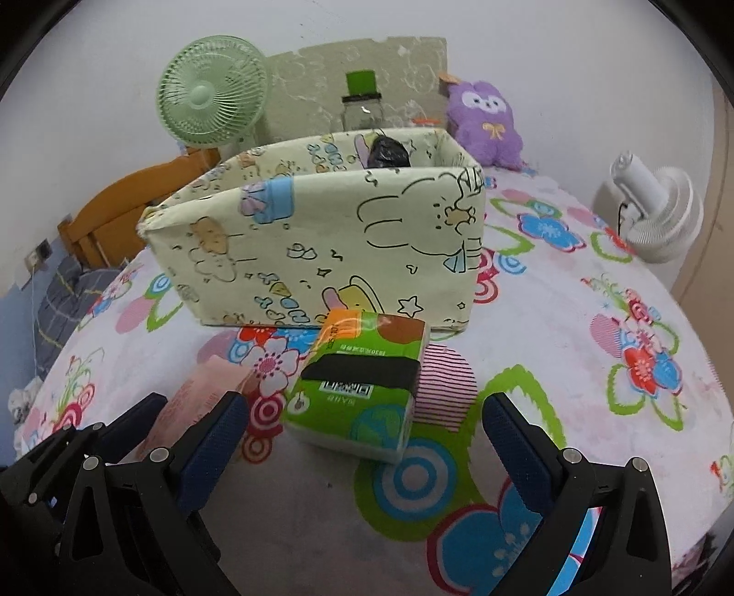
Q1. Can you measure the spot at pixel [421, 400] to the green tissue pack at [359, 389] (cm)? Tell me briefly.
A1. It comes to 3.7 cm.

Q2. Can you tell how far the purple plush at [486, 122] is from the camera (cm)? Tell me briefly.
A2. Somewhere near 38.6 cm.

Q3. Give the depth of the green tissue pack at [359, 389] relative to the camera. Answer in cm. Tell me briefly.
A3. Maybe 11.7 cm.

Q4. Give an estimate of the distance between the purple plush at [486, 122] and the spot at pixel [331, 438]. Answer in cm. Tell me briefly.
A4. Roughly 53.6 cm.

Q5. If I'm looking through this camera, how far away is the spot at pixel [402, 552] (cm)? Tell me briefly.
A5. Approximately 8.3 cm.

